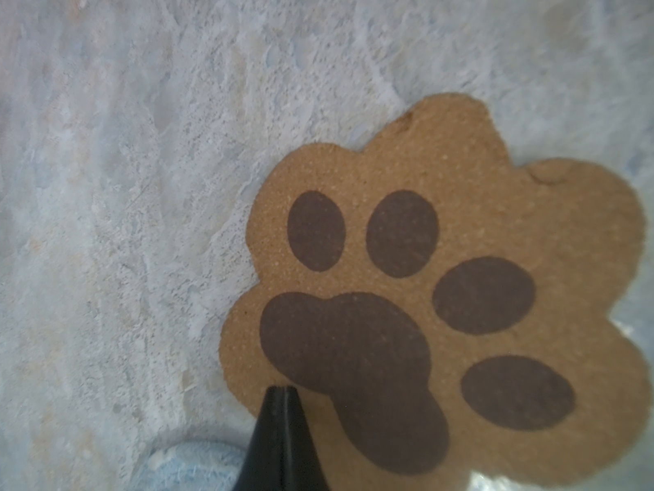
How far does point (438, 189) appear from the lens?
0.086 meters

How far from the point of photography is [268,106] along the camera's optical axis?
0.330 ft

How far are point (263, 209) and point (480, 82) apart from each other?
0.075 meters

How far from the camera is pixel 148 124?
11.0 cm

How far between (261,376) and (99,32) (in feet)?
0.537

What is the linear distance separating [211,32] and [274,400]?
129 mm

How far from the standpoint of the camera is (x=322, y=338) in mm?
95

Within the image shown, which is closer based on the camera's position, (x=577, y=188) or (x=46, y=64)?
(x=577, y=188)

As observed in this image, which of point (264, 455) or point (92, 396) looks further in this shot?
point (92, 396)

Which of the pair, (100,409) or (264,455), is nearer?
(264,455)

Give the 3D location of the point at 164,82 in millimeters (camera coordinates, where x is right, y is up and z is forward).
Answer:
(-70, 66, 108)

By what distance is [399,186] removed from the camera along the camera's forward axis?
3.47 inches

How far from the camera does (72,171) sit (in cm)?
11.8

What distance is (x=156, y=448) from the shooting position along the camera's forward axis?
0.114 metres

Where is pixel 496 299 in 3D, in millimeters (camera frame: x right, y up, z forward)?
(45, -14, 85)

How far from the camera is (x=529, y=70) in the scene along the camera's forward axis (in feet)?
0.284

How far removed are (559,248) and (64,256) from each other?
0.646ft
